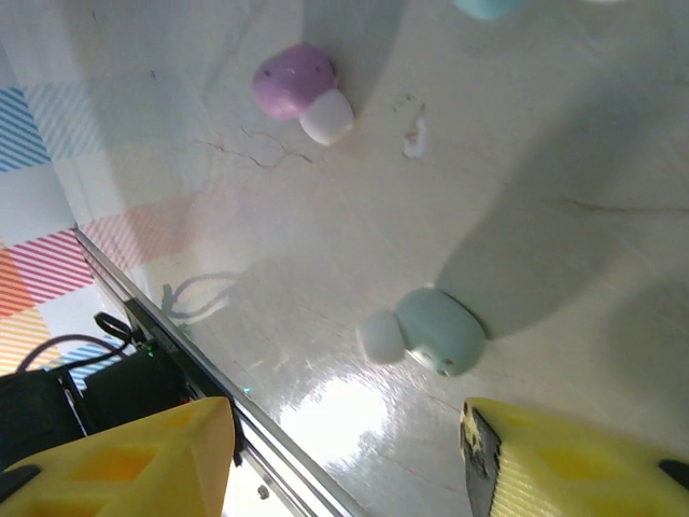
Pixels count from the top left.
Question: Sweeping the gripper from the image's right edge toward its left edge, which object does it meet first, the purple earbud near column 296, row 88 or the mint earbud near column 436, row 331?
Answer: The mint earbud

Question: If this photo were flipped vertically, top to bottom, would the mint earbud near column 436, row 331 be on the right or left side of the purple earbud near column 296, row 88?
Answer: Right

